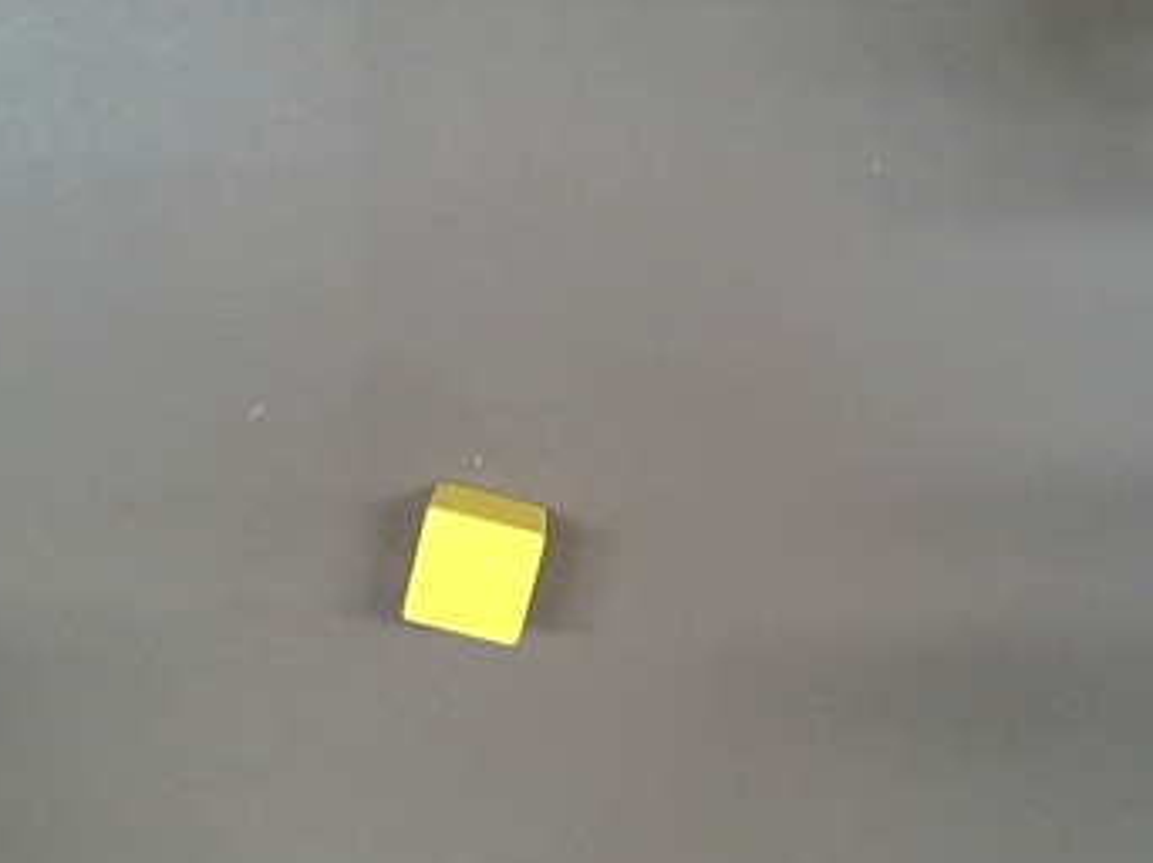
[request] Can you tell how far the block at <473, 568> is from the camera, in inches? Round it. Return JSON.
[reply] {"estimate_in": 21}
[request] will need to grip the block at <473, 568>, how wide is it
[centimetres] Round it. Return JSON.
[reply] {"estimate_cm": 5}
